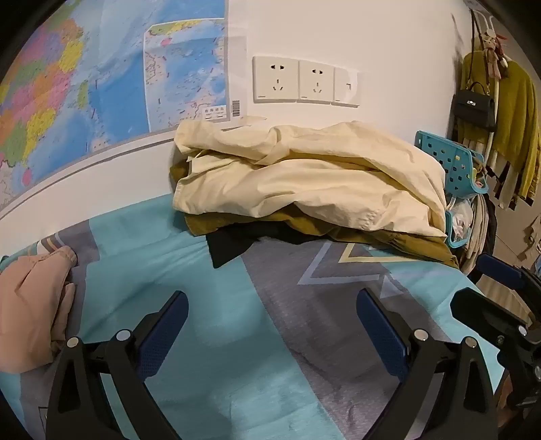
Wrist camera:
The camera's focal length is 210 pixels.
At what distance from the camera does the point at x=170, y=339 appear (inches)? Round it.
approx. 3 inches
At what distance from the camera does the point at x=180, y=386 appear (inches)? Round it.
approx. 5 inches
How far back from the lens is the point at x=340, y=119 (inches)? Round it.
approx. 18 inches
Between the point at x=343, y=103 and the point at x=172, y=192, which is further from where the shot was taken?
the point at x=343, y=103
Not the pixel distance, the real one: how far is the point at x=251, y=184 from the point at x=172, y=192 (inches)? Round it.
approx. 8 inches
